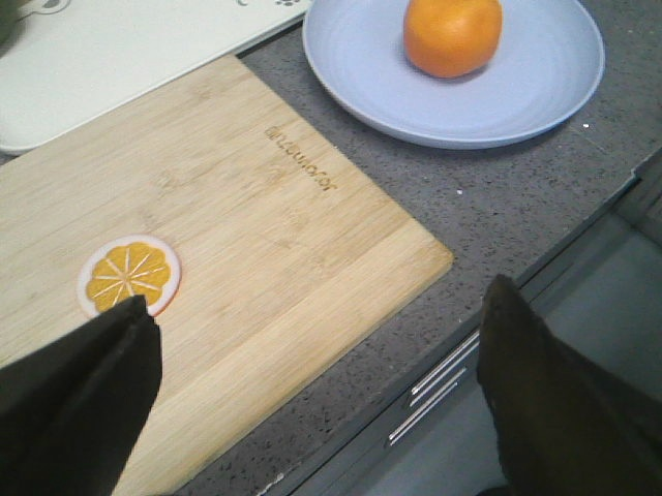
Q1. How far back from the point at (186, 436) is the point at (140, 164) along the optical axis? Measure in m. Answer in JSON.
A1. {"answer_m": 0.091}

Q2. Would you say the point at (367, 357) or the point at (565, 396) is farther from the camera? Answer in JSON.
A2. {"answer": "point at (367, 357)"}

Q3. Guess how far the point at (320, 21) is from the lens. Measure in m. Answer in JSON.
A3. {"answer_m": 0.413}

